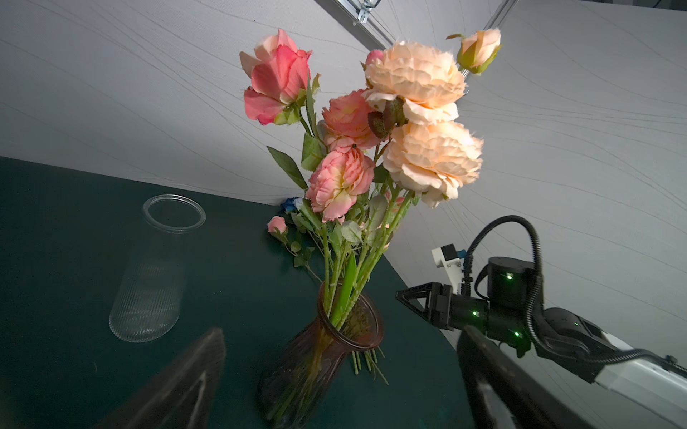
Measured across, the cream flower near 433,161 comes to 6.9 cm.
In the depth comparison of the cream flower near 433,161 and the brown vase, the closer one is the cream flower.
